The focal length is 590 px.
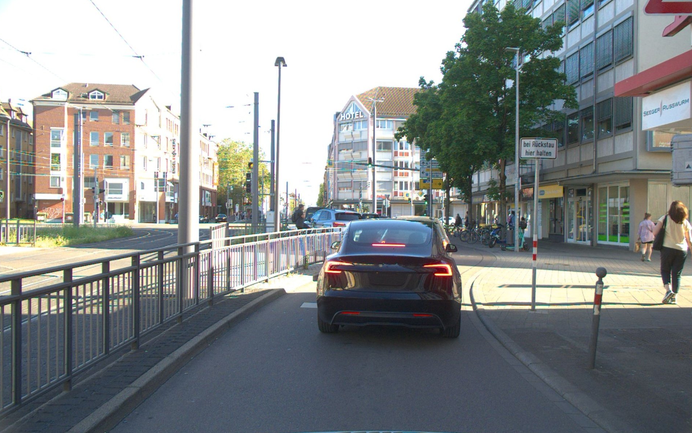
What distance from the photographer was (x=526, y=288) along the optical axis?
12251mm

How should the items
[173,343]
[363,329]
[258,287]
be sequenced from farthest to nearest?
[258,287], [363,329], [173,343]

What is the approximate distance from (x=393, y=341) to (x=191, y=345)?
234cm

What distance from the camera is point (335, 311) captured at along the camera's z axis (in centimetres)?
710

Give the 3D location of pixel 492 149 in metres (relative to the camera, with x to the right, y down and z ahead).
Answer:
(6.96, -3.02, 27.90)

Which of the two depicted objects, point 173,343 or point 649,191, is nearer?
point 173,343

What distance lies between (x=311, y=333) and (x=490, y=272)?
8.84m

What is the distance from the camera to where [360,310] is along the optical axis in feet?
22.5

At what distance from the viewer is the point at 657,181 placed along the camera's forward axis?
25.6 meters

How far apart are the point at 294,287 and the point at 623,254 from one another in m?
17.2

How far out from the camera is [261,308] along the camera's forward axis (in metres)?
9.23

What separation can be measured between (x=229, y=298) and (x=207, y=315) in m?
1.55

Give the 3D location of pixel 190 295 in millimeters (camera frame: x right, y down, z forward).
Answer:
(-2061, 996, 7787)

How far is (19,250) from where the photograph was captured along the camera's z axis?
67.8 ft

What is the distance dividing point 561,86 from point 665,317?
27414 mm

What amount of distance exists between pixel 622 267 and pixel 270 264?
1201 cm

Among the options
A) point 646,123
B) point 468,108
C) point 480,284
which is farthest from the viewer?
point 468,108

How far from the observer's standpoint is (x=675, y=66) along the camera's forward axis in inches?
315

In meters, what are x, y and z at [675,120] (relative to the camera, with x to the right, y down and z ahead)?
(4.81, -1.33, 8.54)

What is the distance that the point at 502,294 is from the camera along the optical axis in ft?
36.9

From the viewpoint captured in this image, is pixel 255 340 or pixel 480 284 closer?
pixel 255 340

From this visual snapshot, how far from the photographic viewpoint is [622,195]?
96.6 feet
